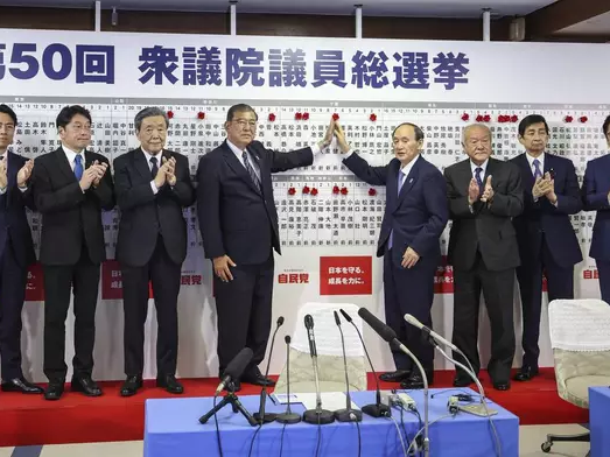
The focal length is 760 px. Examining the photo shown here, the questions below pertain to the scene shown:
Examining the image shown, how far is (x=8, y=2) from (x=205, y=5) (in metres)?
1.29

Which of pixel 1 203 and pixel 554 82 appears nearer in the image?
pixel 1 203

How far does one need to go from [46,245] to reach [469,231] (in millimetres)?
2465

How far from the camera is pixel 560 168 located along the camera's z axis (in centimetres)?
490

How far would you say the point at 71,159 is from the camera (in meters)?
4.41

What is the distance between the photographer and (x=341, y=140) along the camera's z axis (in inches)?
197

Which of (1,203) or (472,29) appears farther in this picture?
(472,29)

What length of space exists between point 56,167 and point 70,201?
27cm

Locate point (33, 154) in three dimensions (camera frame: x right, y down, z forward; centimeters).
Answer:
(-172, -47, 482)

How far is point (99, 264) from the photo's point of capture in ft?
14.4

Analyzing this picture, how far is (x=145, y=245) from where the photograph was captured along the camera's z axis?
4.37 metres

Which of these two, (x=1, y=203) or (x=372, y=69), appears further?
(x=372, y=69)

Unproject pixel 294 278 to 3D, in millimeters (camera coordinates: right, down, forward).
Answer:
(-70, 331, 5068)

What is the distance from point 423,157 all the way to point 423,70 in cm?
61

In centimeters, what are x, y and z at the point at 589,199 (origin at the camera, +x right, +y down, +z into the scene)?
(180, -18, 479)

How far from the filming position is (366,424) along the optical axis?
2.50 meters

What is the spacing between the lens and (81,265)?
171 inches

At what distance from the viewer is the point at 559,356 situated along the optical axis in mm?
3800

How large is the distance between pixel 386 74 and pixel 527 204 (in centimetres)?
127

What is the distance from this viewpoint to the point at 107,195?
4412 millimetres

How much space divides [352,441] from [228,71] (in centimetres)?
309
